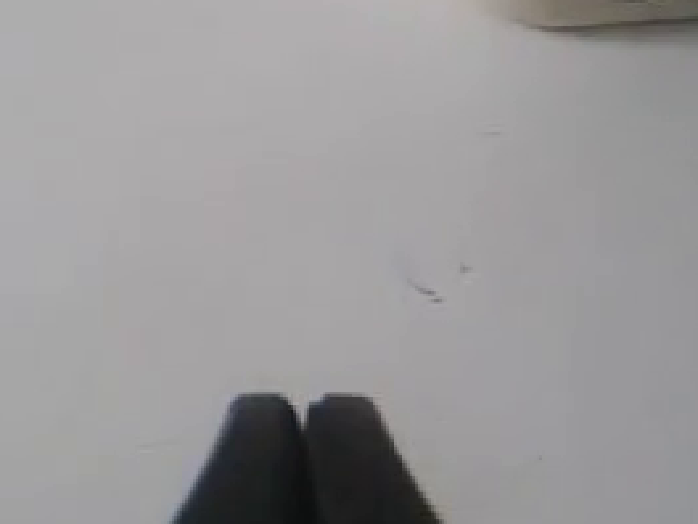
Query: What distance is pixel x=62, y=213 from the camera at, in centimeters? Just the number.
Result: 46.6
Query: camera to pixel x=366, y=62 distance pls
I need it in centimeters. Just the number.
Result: 50.7
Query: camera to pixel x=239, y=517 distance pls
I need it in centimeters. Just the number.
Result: 9.4
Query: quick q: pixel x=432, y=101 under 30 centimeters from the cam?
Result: no
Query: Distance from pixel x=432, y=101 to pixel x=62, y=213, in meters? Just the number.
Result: 0.144
